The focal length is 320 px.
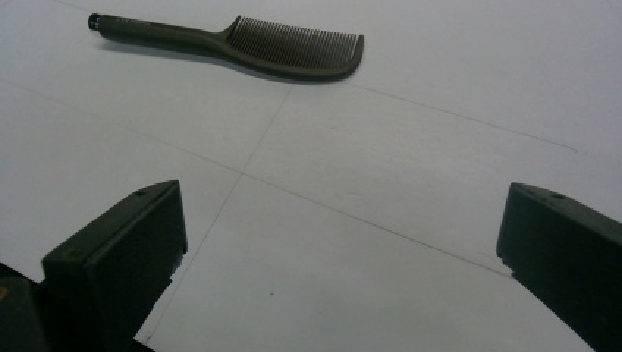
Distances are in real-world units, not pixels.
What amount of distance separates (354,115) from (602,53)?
18.2 cm

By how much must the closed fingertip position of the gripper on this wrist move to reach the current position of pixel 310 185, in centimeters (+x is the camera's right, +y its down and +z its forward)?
(-0.9, 0.0, 8.8)

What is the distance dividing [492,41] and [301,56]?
0.470ft

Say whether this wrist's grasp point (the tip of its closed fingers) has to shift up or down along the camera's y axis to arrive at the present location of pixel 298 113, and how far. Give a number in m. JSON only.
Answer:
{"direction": "up", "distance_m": 0.050}

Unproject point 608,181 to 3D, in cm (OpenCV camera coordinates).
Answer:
(17.4, 0.3, 18.6)

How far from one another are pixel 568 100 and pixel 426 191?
0.392 feet

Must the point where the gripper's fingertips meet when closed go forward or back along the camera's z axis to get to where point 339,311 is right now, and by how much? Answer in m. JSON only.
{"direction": "forward", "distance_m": 0.057}

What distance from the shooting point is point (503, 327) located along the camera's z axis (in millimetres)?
160

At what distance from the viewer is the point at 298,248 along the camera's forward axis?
185 mm

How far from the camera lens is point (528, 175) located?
19.2 cm

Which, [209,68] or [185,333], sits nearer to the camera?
[185,333]

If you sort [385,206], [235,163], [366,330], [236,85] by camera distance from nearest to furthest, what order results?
[366,330] < [385,206] < [235,163] < [236,85]

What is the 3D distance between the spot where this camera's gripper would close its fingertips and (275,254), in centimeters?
8.7

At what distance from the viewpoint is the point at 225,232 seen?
19.2 centimetres

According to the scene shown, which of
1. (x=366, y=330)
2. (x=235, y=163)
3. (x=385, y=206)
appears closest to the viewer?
(x=366, y=330)

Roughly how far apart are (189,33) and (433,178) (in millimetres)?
208

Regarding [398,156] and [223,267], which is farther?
[398,156]

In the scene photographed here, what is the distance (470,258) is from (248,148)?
150 millimetres

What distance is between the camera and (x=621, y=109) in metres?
0.205

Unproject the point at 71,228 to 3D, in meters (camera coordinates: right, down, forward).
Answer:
(-0.152, 0.033, 0.201)

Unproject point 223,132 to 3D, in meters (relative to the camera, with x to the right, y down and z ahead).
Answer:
(-0.060, -0.030, 0.222)

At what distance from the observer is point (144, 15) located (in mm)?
280

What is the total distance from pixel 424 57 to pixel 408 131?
0.066 meters

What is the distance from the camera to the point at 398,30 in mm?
250

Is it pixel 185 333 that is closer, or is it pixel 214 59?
pixel 185 333

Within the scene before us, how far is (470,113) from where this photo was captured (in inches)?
8.38

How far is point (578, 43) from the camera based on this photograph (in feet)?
0.755
